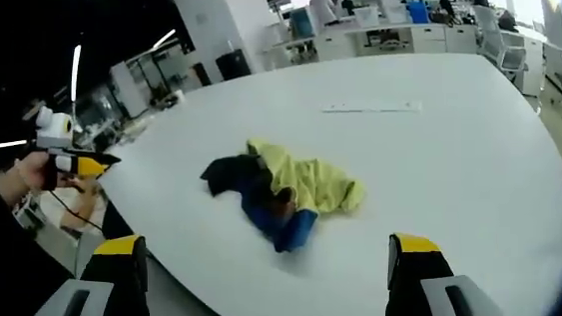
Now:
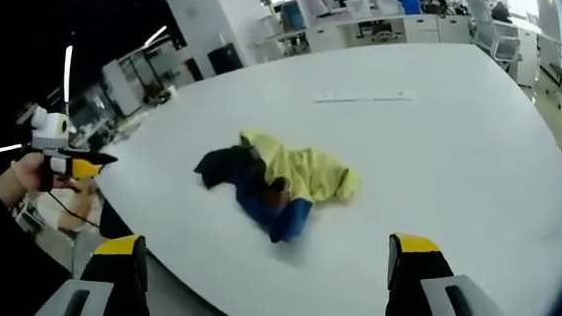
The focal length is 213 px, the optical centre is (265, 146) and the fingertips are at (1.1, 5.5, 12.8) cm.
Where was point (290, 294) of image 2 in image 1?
[292, 303]
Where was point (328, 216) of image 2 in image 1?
[333, 227]
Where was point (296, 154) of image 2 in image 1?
[303, 165]
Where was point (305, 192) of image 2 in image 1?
[311, 203]
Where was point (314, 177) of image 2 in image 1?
[320, 189]
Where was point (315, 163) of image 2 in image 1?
[322, 175]
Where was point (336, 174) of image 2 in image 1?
[342, 186]
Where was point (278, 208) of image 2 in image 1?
[284, 218]
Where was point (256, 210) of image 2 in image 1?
[260, 219]
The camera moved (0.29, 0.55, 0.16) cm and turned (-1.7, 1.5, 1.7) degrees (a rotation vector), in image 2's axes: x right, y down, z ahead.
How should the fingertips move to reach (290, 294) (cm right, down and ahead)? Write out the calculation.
Match in image 1: (292, 303)
Lens distortion: too large to triangulate
Depth by eye ≈ 22.3 cm
Right of the camera ≈ 3.3 cm
Down from the camera ≈ 19.0 cm
Offset = (right, down, depth) - fingertips = (3.3, 19.0, 22.3) - (1.1, 5.5, 12.8) = (2.2, 13.5, 9.5) cm
Is that point where the fingertips would close? no
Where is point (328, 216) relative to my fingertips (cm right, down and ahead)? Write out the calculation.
Match in image 1: (333, 227)
Lens distortion: small
Corrected for the turn = (333, 227) rotated by (1.7, -1.5, -1.7) degrees = (328, 217)
Parallax in y = 217 - 216 = 1 px, too small to triangulate
Depth by eye ≈ 30.2 cm
Right of the camera ≈ 9.7 cm
Down from the camera ≈ 10.7 cm
Offset = (right, down, depth) - fingertips = (9.7, 10.7, 30.2) - (1.1, 5.5, 12.8) = (8.6, 5.2, 17.4) cm
Is that point where the fingertips would close? no
